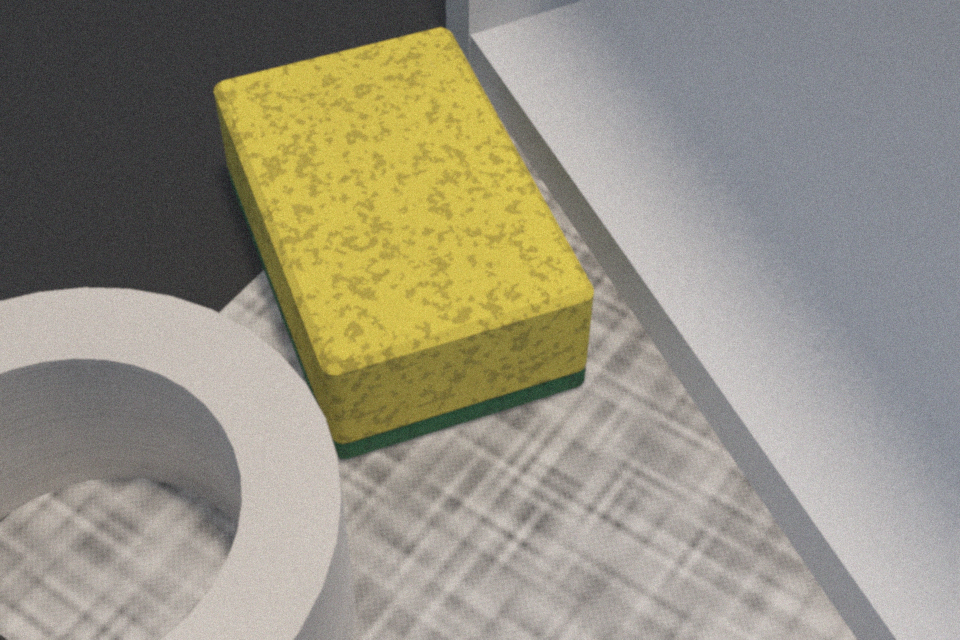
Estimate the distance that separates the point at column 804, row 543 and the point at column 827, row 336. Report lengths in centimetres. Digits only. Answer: 5.4
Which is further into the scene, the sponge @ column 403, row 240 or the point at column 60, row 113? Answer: point at column 60, row 113
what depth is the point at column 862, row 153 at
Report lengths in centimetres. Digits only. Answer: 40.0
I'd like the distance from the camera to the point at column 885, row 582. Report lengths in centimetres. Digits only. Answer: 31.8
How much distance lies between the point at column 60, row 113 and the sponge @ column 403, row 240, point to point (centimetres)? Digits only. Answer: 14.0
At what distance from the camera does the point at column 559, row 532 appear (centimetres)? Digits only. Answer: 34.4
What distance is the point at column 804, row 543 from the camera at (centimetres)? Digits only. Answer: 33.6
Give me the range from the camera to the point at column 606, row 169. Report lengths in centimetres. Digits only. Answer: 39.5
